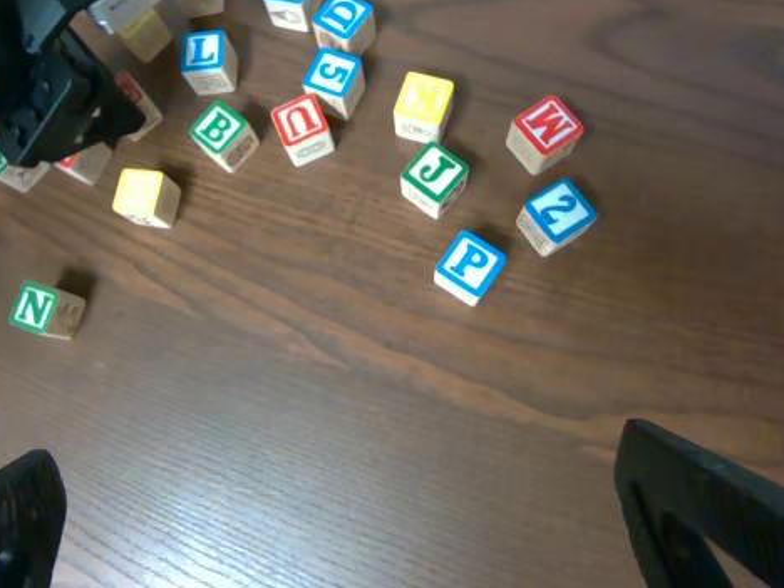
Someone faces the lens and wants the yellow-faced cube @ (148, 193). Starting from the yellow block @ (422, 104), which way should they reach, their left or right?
Right
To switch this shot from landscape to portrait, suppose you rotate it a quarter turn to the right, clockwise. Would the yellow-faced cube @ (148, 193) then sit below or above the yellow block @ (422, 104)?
Above
